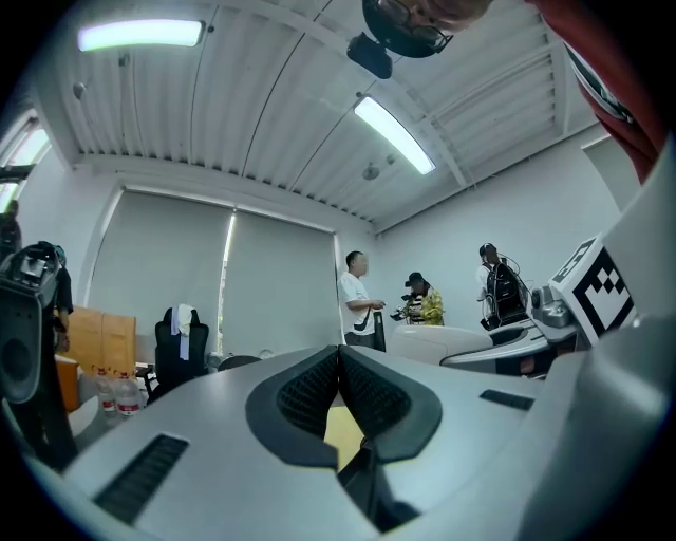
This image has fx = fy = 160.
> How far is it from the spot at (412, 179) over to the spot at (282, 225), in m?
2.35
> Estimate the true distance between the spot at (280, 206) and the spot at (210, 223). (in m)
1.15
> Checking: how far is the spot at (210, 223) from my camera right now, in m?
1.98
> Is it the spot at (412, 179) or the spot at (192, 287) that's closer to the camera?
spot at (192, 287)
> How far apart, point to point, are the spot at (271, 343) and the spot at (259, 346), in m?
0.19
